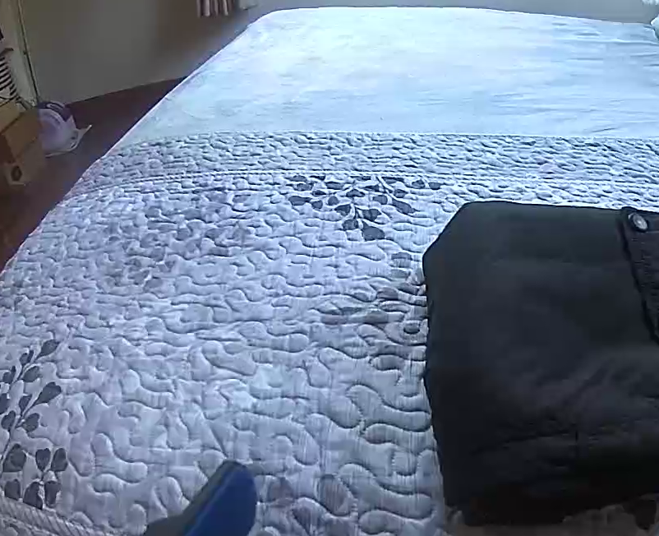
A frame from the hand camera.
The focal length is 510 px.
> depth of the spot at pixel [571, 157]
Roughly 65.7 cm
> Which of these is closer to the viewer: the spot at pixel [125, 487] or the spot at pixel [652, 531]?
The spot at pixel [652, 531]
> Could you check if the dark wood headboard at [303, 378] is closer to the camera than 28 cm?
Not in frame
